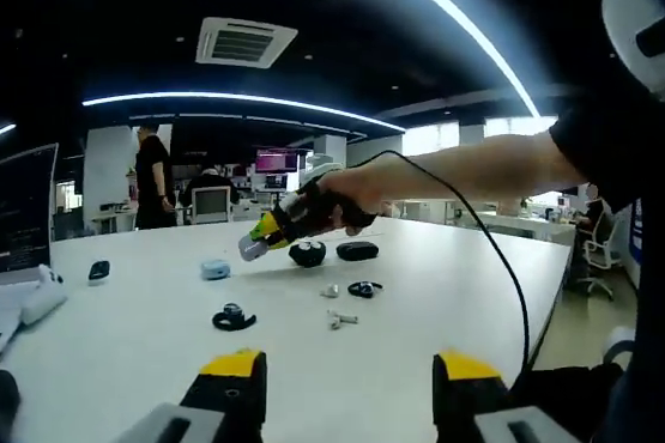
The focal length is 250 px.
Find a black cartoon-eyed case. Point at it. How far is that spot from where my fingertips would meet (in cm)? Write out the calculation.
Where the fingertips would meet: pixel (343, 332), depth ≈ 12.4 cm
Black cartoon-eyed case: pixel (307, 253), depth ≈ 45.3 cm
Forward = object depth − fingertip depth = 45.3 − 12.4 = 32.9 cm
Right of the fingertips ≈ -7.2 cm
Down from the fingertips ≈ -1.7 cm
Distance = √(forward² + right² + down²) = √(32.9² + (-7.2)² + (-1.7)²) = 33.7 cm
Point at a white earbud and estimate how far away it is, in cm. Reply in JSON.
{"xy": [343, 320], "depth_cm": 25.7}
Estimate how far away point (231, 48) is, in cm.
184.9
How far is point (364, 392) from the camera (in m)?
0.15
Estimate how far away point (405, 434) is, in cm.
11.3
